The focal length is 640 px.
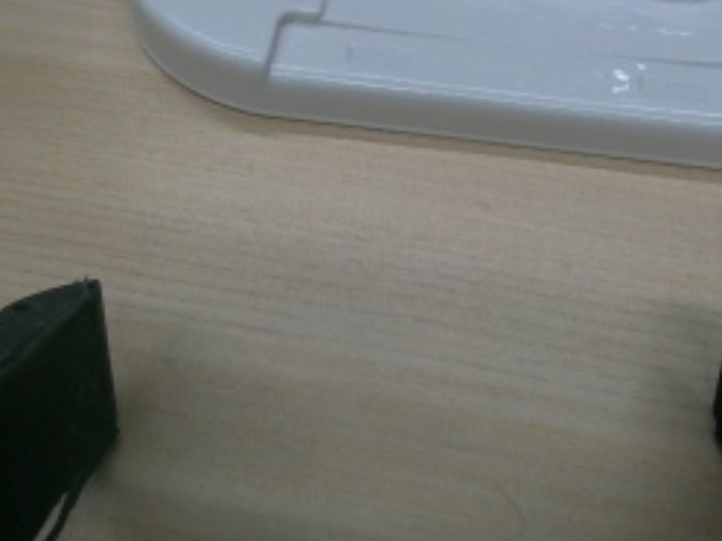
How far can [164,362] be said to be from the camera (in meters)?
0.101

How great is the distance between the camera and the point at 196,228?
0.111m

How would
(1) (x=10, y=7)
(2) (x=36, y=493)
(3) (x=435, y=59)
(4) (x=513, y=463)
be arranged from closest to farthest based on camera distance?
(2) (x=36, y=493) → (4) (x=513, y=463) → (3) (x=435, y=59) → (1) (x=10, y=7)

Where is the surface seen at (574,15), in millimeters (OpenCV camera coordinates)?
(43, -52, 128)

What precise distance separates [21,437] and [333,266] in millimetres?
57

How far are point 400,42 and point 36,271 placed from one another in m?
0.077

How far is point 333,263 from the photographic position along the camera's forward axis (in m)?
0.109

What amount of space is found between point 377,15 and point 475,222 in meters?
0.045

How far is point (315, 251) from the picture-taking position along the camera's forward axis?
4.31 inches

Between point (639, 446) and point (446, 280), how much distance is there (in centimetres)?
3.9

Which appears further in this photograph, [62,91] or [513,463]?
[62,91]

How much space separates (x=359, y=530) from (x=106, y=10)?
4.65 inches

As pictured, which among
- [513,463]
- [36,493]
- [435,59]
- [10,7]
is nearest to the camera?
[36,493]

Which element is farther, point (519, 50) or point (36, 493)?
point (519, 50)

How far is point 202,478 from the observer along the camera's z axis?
93mm

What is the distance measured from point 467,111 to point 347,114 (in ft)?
0.072

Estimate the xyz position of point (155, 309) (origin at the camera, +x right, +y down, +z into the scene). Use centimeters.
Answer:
(-3.4, 0.6, 10.4)

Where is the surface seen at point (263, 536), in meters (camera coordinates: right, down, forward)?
(-0.014, 0.037, 0.089)

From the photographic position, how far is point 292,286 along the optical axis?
0.106 m

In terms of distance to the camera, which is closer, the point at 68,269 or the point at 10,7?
the point at 68,269

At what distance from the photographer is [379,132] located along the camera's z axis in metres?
0.121

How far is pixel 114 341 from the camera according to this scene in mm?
101

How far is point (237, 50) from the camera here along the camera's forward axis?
0.373ft
